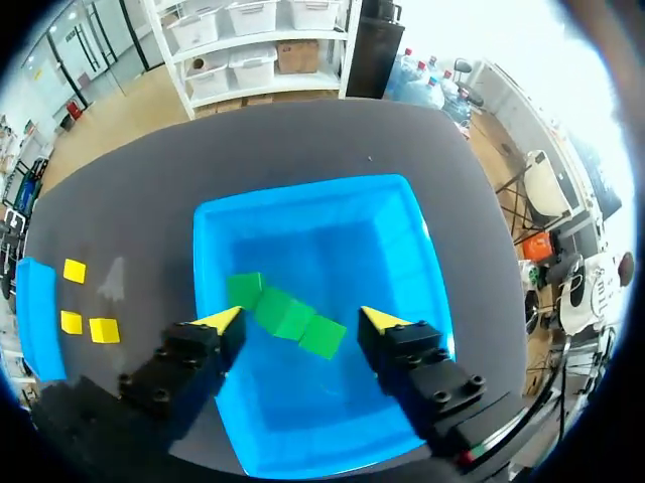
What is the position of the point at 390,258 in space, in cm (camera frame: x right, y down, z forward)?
(7.6, 2.2, 19.1)

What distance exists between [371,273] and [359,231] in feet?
0.140

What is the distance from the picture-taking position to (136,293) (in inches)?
7.25

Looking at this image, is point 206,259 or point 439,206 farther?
point 439,206

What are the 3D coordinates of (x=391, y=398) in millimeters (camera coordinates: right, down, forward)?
(83, 167, 156)

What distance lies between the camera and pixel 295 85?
1126 millimetres

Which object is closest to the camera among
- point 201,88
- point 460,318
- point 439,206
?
point 460,318

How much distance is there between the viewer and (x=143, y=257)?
19.9cm

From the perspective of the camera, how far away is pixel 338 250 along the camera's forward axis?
20.3cm

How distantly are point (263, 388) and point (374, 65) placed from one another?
1611 millimetres

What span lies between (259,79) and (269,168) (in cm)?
124.0

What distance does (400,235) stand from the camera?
16.9 cm

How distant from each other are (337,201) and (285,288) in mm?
90

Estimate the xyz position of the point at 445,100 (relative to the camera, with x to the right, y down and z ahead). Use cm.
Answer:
(82.7, -82.1, 90.1)

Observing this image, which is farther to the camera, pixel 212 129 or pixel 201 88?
pixel 201 88

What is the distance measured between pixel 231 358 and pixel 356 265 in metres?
0.140

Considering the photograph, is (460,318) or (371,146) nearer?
(460,318)

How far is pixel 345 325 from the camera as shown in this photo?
18.2cm

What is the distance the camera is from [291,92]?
4.240ft

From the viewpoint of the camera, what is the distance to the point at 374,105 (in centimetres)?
28.7

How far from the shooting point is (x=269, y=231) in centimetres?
19.3

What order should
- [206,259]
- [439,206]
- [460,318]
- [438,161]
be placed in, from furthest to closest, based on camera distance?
1. [438,161]
2. [439,206]
3. [460,318]
4. [206,259]

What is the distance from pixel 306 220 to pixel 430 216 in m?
0.152
